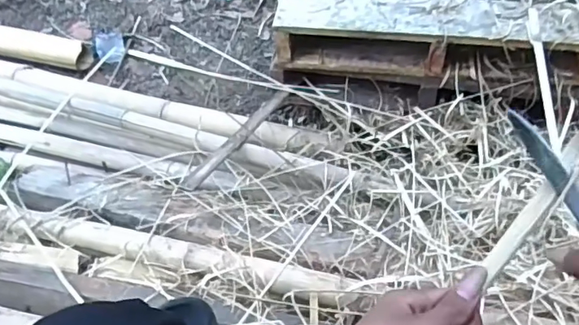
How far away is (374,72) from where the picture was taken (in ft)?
3.698

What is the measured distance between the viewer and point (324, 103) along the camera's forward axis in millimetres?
1211

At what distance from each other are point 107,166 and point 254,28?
2.073 feet

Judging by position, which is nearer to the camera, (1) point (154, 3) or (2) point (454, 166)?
(2) point (454, 166)

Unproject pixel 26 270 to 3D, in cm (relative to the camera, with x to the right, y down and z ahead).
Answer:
(-43.2, 17.7, 88.7)

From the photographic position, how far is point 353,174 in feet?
3.221

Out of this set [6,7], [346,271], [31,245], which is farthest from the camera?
[6,7]

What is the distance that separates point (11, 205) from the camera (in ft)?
3.395

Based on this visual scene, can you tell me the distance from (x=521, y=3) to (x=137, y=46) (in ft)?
3.246

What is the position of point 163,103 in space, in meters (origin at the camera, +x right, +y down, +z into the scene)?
(-0.302, -0.142, 1.299)

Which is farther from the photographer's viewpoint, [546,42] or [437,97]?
[437,97]

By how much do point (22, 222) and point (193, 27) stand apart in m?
0.787

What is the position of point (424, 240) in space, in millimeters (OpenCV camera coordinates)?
(220, 126, 879)

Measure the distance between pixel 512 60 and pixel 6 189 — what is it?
3.368ft

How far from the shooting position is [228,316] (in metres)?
0.823

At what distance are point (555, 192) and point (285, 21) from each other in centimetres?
81.5

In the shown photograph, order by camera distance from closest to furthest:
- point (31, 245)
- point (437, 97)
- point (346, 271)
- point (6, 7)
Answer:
point (346, 271), point (31, 245), point (437, 97), point (6, 7)

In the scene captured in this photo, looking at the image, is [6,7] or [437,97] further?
[6,7]

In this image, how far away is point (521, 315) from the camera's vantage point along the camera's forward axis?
2.430 feet

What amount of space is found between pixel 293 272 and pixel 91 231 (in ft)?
1.248

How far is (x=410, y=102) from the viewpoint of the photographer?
3.819ft

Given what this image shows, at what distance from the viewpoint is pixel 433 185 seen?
95.0 cm

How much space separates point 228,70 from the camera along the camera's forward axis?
1477 mm
